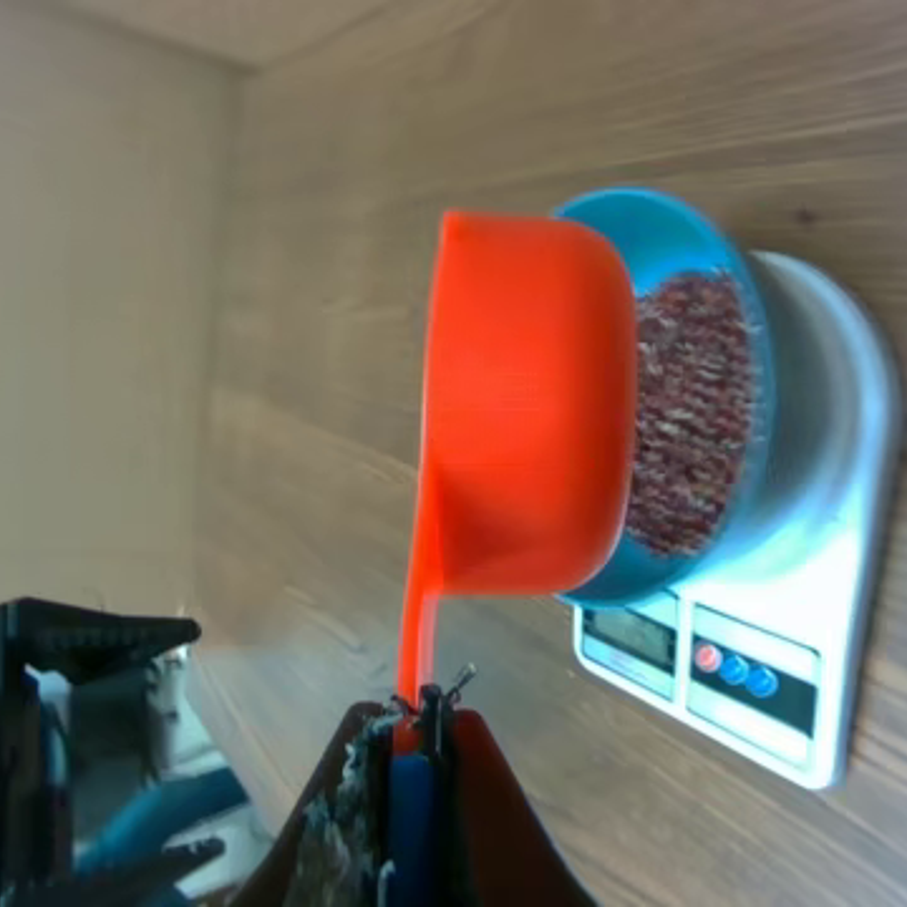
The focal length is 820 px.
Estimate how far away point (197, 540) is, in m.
1.056
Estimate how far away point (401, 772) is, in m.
0.075
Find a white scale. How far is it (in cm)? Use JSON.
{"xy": [736, 646], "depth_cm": 36.3}
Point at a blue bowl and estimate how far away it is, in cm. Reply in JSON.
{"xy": [671, 243], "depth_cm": 34.6}
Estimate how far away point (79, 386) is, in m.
0.966
